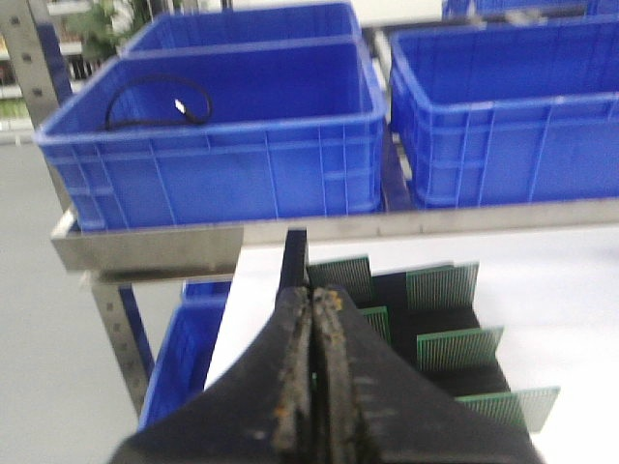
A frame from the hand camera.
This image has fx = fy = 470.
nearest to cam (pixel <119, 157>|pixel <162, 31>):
pixel <119, 157>
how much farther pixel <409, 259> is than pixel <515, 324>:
11.5 centimetres
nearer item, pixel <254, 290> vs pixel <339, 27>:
pixel <254, 290>
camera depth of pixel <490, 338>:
35.2 centimetres
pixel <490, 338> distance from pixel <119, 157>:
45.5 centimetres
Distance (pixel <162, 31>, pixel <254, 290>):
78.0 centimetres
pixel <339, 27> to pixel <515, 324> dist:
85.0 centimetres
